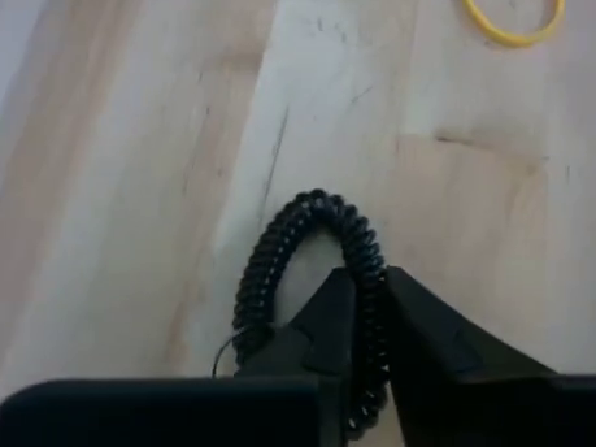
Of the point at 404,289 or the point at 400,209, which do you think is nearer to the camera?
the point at 404,289

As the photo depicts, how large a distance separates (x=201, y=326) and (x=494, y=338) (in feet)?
0.233

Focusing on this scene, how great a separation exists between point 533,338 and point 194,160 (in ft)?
0.334

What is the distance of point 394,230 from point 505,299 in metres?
0.034

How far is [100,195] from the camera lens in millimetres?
122

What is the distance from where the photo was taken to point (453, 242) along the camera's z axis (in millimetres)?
110

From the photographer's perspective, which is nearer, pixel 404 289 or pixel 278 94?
pixel 404 289

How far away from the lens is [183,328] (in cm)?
11.0

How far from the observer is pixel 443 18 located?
130 mm

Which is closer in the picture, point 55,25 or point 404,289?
point 404,289

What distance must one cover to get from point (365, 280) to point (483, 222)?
0.123 ft

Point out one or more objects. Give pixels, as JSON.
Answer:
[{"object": "yellow ring band", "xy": [513, 17]}, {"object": "black coiled band", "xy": [309, 268]}]

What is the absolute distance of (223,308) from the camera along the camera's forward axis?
0.110 m

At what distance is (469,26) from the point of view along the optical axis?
0.423 feet

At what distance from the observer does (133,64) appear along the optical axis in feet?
0.438

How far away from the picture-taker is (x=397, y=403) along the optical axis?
89 millimetres

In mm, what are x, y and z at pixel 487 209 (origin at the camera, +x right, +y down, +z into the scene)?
(52, -4, 112)

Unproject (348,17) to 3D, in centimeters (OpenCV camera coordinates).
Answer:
(1.6, -6.5, 13.3)
